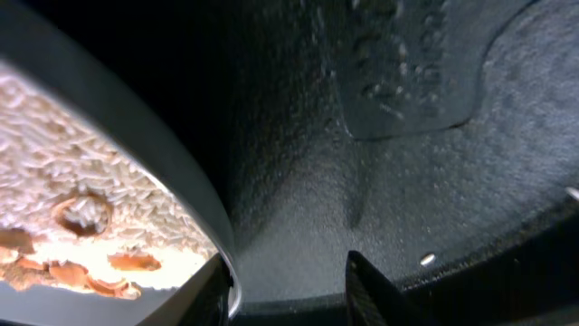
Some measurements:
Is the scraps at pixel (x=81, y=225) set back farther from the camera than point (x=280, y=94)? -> Yep
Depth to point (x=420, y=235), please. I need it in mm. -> 93 millimeters or so.
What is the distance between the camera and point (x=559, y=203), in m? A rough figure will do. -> Looks like 0.08 meters.
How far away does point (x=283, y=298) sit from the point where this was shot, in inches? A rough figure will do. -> I'd say 6 inches.
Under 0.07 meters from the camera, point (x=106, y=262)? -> Nope
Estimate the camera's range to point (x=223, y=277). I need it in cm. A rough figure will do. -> Somewhere near 8 centimeters.
